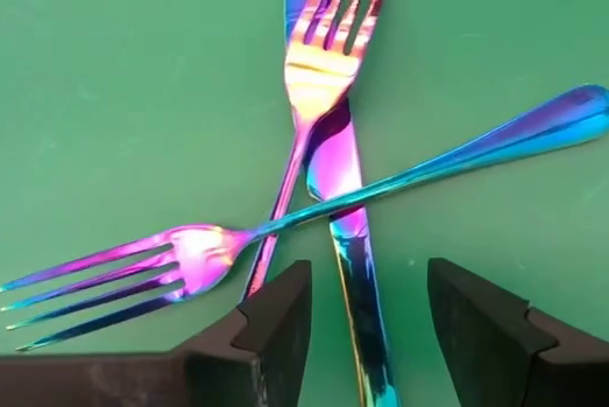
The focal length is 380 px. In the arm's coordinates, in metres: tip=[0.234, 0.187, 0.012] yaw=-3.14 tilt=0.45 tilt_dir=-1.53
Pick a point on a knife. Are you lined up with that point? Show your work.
Knife: at (349, 222)
Spot straight below the gripper: (365, 275)
Offset right in the picture: about -0.005 m
Offset up in the picture: about 0.018 m
Picture right, in the arm's axes = (cos(yaw), sin(yaw)) = (cos(-3.14), sin(-3.14)) = (-1.000, -0.002)
Picture up, in the arm's axes = (-sin(yaw), cos(yaw)) = (0.002, -1.000)
Move = offset right * picture right + offset up * picture up = -0.005 * (-1.000, -0.002) + 0.018 * (0.002, -1.000) = (0.005, -0.018) m
Goal = tip + move = (0.234, 0.187) + (0.005, -0.018) = (0.239, 0.169) m
Length of the move = sqrt(0.005^2 + (-0.018)^2) = 0.019 m
Lined up (within 0.02 m)? 0.019 < 0.02, so yes
